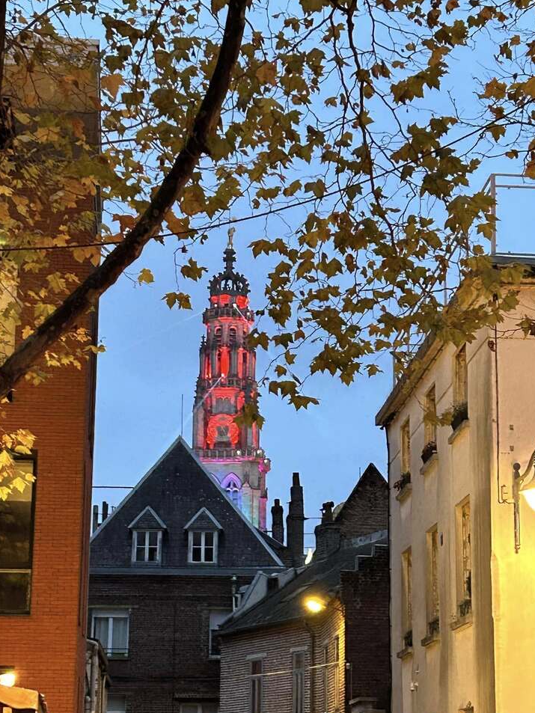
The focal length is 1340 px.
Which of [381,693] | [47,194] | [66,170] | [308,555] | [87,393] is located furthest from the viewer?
[308,555]

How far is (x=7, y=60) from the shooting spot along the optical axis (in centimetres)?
2136

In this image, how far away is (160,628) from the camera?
49.2 meters

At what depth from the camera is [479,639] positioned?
1838 centimetres

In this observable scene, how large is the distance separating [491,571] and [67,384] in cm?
750

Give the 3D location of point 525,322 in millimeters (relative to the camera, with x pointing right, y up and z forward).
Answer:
(2518, 328, 13108)

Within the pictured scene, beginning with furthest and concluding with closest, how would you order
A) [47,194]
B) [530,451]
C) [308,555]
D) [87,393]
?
[308,555]
[87,393]
[530,451]
[47,194]

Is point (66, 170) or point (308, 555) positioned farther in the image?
point (308, 555)

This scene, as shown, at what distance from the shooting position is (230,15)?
9.76 m

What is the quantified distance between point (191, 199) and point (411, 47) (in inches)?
93.9

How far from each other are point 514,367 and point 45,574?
780cm

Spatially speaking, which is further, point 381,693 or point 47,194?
point 381,693

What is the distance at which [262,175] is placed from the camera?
40.3 ft

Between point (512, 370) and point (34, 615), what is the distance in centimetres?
807

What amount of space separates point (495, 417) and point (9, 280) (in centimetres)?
720

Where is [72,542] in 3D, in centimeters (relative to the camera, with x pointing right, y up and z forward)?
(-301, -288, 2078)

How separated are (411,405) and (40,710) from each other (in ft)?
41.5

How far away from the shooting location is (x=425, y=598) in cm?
2244

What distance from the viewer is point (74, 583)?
20571 mm

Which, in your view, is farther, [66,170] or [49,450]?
[49,450]

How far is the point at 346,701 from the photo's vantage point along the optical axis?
34005 mm

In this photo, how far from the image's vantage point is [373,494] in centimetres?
4630

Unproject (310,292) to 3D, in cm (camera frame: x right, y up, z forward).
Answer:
(41, 60, 1258)
